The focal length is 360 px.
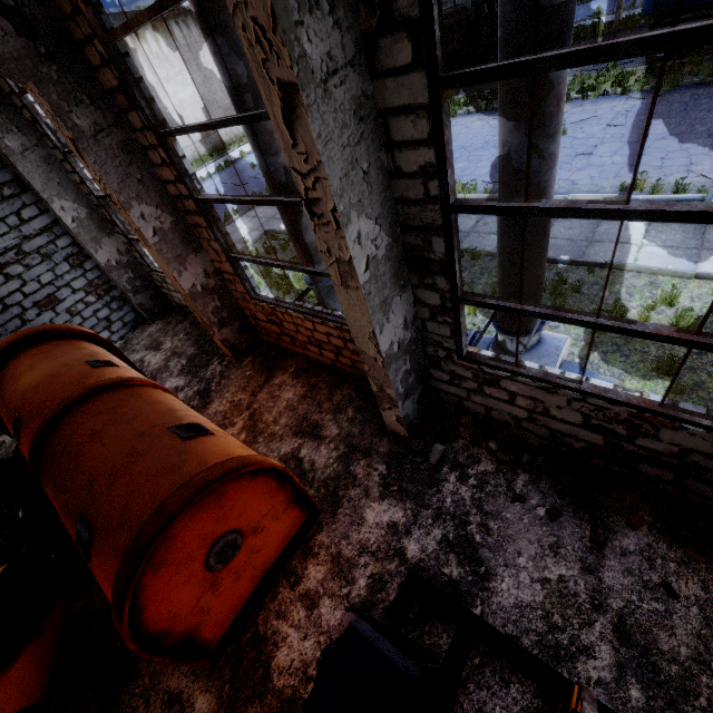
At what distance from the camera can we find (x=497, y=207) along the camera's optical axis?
3.04 metres

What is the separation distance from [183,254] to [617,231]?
972cm

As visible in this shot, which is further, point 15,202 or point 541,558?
point 15,202

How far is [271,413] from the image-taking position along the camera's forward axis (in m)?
6.86

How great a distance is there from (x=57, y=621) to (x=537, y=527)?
6.40m

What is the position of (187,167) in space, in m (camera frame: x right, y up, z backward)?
(-2.71, 3.03, -5.71)

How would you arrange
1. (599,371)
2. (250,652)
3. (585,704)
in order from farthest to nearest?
(599,371) → (250,652) → (585,704)

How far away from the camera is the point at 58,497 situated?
4.30 metres

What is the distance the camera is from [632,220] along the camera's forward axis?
254cm

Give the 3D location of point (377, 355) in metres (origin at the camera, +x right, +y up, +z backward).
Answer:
(0.25, 0.01, -4.29)

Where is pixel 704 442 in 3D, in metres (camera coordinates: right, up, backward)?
(3.35, -0.83, -3.43)

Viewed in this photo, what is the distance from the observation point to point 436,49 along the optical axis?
2.52 meters

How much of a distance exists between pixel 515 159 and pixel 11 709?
8101 millimetres

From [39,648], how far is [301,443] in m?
4.09

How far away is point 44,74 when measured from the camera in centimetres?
462

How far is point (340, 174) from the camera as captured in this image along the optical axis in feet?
9.57

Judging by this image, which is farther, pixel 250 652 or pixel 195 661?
pixel 250 652

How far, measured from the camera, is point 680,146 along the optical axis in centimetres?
1044

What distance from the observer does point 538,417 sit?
15.1 ft

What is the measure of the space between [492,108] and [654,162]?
9.65m

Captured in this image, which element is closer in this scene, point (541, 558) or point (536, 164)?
point (536, 164)

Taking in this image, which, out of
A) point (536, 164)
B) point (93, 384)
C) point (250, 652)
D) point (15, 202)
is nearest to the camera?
point (536, 164)

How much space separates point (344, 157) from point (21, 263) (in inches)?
375
